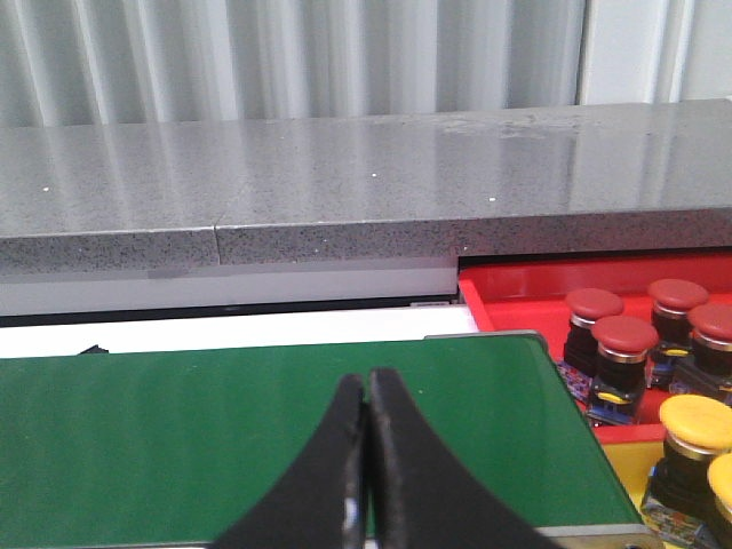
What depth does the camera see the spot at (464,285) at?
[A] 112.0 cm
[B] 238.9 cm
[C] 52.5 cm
[C]

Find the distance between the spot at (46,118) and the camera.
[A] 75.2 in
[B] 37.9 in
[B]

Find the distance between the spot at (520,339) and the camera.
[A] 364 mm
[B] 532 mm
[A]

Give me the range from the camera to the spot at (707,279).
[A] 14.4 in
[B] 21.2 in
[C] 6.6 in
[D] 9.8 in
[B]

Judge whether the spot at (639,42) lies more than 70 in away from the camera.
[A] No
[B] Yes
[A]

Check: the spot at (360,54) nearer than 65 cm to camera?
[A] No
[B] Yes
[A]

